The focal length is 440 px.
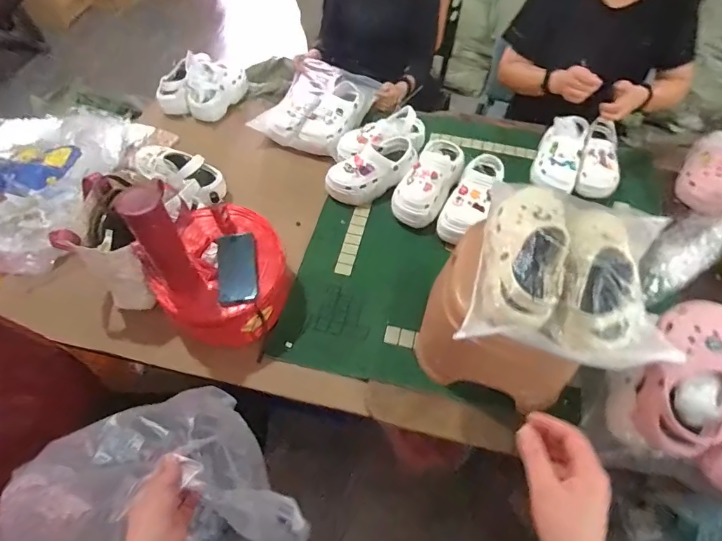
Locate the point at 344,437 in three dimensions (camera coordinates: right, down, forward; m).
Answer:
(-0.056, 0.571, 1.496)

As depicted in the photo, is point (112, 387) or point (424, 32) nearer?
point (112, 387)

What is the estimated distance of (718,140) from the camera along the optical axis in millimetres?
1218

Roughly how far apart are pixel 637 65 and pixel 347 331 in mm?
1148

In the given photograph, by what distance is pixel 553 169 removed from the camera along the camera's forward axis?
3.849ft

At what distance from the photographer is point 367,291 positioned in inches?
40.17

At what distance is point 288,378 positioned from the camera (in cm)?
88.9

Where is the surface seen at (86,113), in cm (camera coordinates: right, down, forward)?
(-83.2, -47.4, 134.3)

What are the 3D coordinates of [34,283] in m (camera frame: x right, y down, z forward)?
(-0.747, 0.030, 1.016)

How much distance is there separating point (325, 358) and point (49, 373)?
0.659 meters

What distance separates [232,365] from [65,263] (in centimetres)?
48.4

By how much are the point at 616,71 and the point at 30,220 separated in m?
1.603

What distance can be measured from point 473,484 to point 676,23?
1.464 metres

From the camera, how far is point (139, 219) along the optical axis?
724 mm

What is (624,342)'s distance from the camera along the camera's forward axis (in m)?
0.625

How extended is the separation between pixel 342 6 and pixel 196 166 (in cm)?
84.5

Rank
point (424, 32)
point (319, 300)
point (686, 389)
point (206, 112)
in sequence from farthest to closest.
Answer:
point (424, 32), point (206, 112), point (319, 300), point (686, 389)

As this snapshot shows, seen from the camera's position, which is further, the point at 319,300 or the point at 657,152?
the point at 657,152

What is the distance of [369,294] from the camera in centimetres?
101.6

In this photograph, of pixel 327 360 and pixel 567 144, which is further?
pixel 567 144

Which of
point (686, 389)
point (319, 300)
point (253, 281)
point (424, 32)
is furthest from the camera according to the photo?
point (424, 32)

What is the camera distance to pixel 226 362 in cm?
91.4

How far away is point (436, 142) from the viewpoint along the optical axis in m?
1.187
